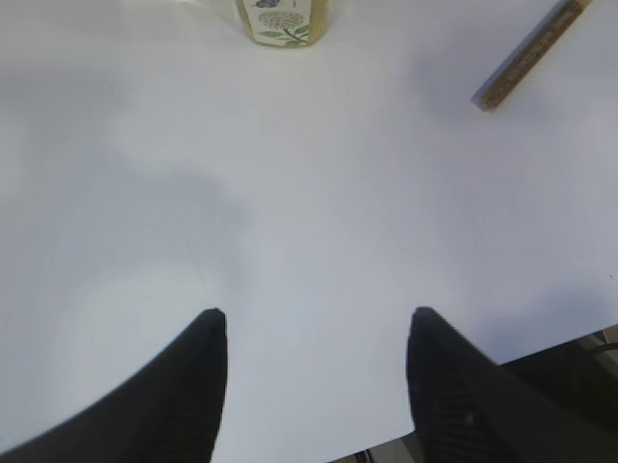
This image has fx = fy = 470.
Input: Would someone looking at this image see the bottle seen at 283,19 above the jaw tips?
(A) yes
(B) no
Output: A
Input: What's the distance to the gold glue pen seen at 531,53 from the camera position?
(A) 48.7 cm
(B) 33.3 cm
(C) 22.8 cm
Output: B
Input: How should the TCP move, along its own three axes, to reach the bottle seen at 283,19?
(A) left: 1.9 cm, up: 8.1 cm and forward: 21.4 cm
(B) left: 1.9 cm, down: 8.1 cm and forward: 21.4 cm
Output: A
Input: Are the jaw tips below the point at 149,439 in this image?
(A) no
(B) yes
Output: A
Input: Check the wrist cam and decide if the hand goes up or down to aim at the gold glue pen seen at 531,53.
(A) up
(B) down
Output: A
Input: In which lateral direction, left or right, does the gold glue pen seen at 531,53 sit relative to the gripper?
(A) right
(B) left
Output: A
